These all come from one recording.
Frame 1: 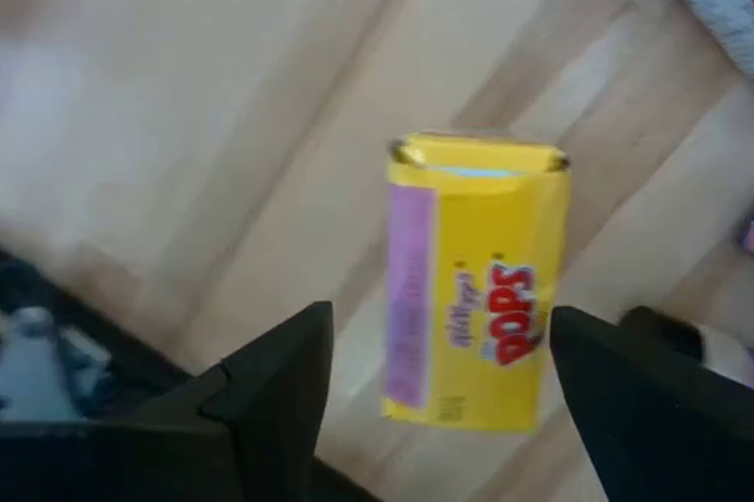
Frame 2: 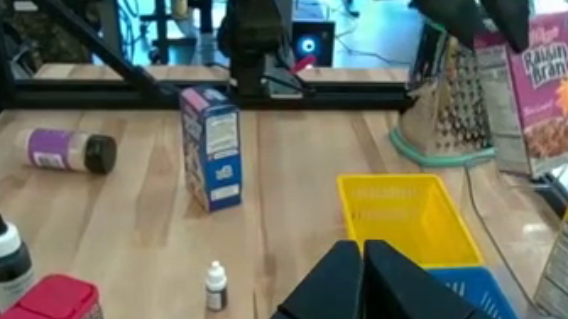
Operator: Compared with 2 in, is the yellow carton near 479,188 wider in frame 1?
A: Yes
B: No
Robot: B
